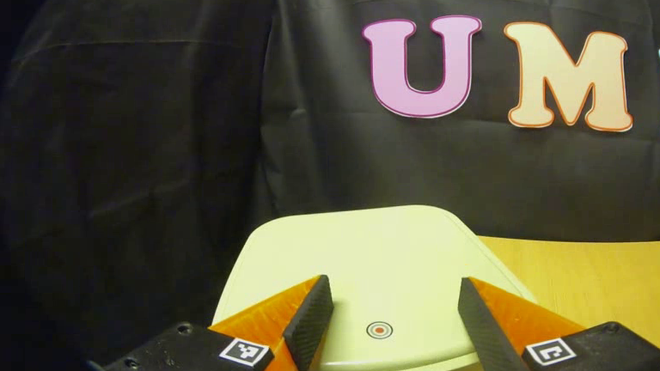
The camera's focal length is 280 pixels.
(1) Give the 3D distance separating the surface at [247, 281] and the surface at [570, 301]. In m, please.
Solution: Roughly 0.540 m
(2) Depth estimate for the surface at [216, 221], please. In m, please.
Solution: Roughly 0.706 m
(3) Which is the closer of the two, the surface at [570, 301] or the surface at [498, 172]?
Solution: The surface at [570, 301]
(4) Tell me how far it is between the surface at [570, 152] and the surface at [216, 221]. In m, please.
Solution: Roughly 0.933 m
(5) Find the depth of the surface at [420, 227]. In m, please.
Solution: Roughly 0.240 m
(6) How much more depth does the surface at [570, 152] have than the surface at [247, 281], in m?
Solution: Roughly 0.260 m
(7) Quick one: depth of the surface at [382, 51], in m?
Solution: Roughly 0.610 m
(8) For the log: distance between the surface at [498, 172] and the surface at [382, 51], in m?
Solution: Roughly 0.465 m
